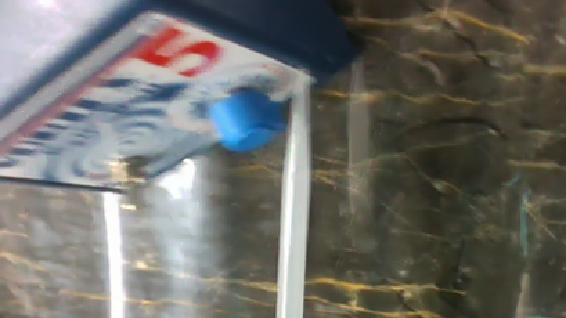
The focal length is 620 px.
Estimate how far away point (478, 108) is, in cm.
27.6
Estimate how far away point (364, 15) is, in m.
0.274
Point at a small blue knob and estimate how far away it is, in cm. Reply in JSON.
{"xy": [247, 118], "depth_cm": 22.5}
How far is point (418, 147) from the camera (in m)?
0.291
